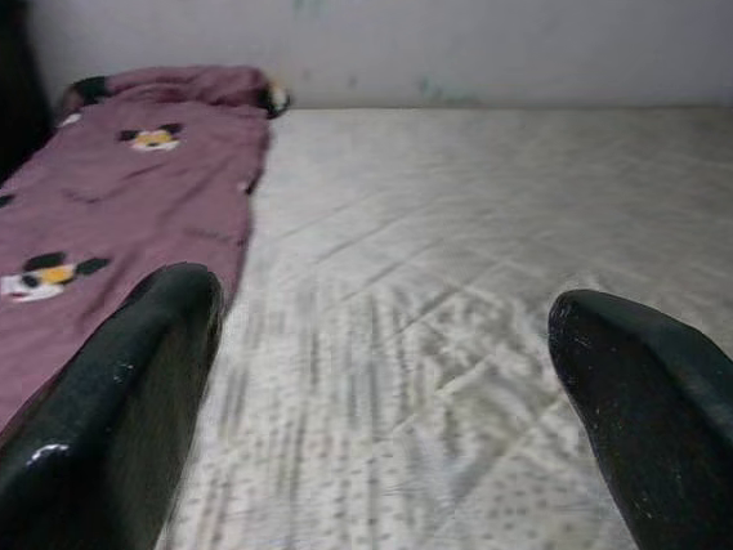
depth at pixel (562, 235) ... 85 centimetres.
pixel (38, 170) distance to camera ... 96 centimetres.
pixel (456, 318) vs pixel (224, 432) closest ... Pixel (224, 432).
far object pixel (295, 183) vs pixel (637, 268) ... Pixel (295, 183).
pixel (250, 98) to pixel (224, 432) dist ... 90 centimetres.
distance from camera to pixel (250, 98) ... 121 centimetres.
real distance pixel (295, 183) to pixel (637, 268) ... 60 centimetres.
